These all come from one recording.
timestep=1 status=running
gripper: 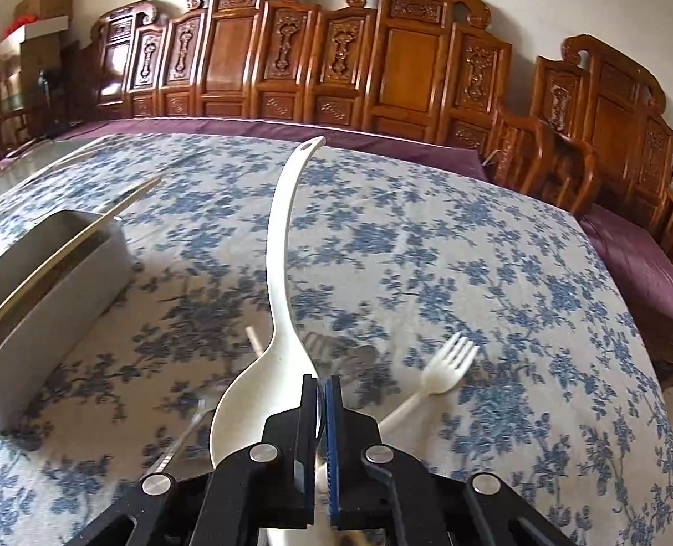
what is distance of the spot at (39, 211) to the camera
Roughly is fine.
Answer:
Depth: 371 millimetres.
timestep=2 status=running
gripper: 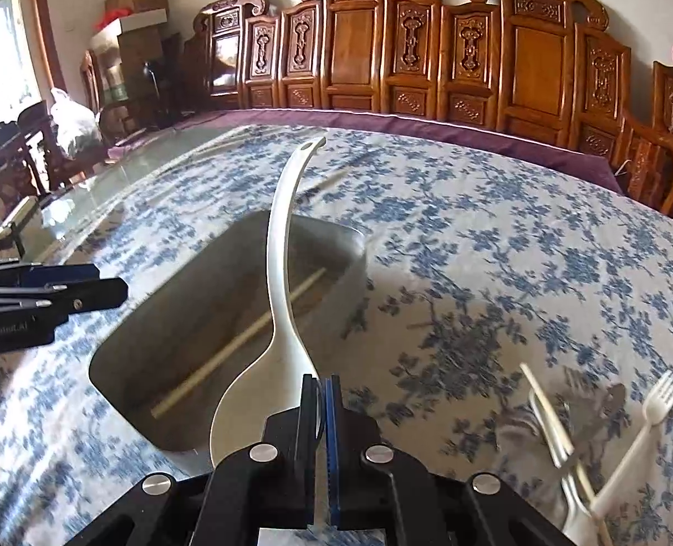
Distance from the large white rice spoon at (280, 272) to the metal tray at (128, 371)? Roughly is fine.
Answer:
Close to 166 millimetres.
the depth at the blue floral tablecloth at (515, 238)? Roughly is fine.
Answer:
Maybe 341 millimetres.
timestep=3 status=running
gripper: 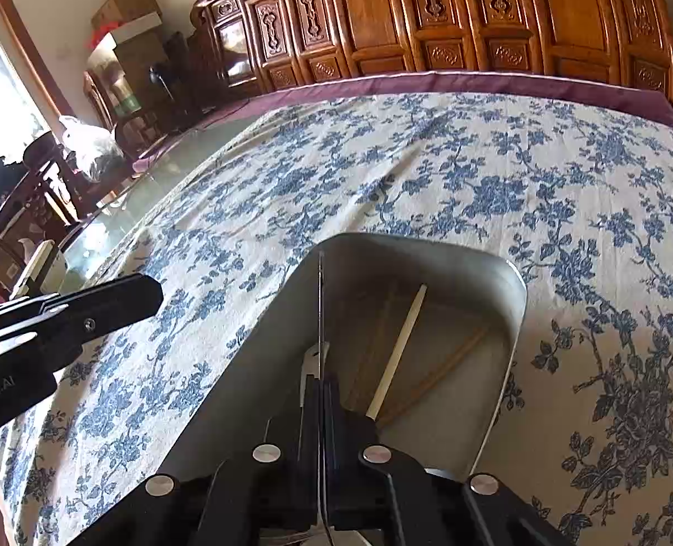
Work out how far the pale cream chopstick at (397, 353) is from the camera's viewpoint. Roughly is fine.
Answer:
Approximately 185 millimetres.
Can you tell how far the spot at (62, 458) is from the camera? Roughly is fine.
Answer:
The spot at (62, 458) sits about 201 millimetres away.
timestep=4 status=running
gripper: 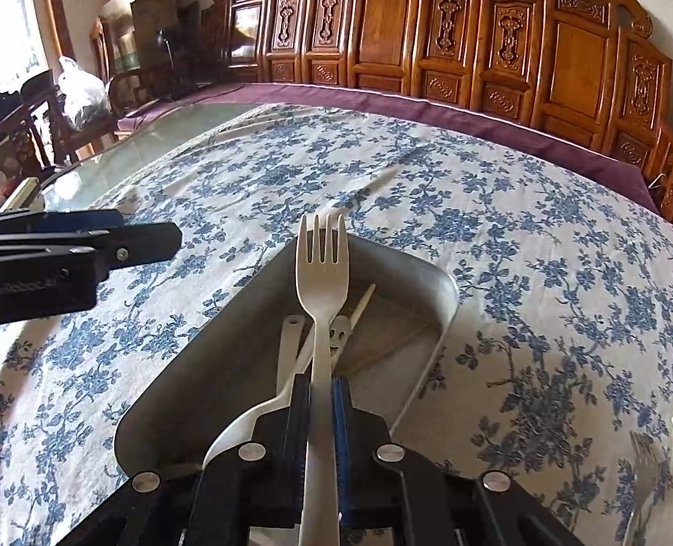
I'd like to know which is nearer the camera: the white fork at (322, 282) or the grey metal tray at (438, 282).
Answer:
Looks like the white fork.
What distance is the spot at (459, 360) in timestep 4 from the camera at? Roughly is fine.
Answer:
Its depth is about 227 millimetres.
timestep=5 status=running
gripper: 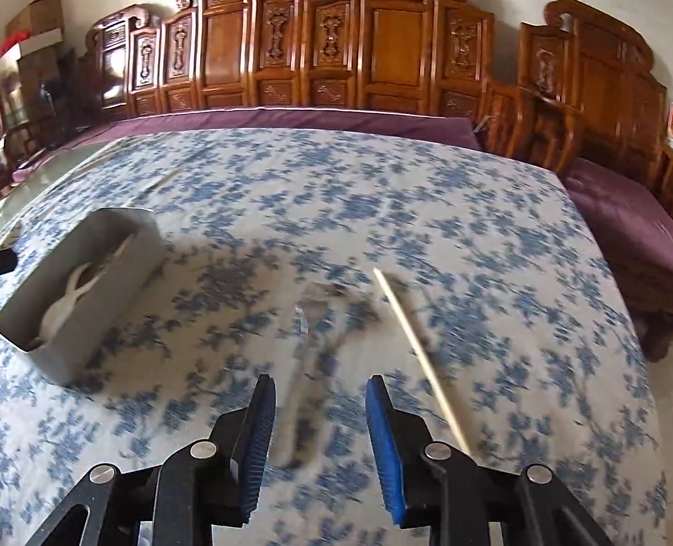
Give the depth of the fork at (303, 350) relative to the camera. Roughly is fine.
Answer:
About 270 millimetres.
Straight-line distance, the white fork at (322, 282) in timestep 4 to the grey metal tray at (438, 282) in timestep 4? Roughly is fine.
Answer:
97 millimetres or so.
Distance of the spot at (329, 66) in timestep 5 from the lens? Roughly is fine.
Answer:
Estimated at 1125 millimetres.
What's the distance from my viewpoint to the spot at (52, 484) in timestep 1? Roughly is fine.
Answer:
Approximately 122 millimetres.
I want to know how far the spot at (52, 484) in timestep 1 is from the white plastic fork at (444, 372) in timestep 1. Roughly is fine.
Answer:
277 millimetres or so.
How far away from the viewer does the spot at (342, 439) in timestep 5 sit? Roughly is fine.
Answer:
About 214 millimetres from the camera.
